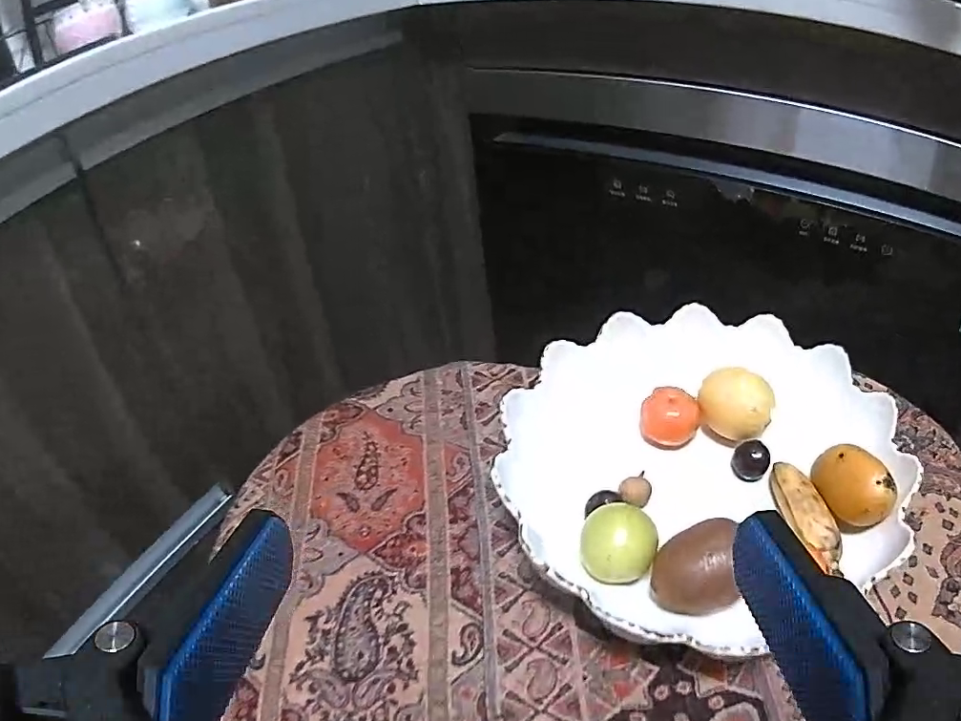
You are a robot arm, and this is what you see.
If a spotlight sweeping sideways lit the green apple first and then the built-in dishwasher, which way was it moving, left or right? right
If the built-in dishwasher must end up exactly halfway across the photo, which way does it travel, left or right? left
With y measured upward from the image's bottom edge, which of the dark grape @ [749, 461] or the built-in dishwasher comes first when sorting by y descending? the built-in dishwasher
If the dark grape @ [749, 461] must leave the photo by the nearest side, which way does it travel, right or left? right
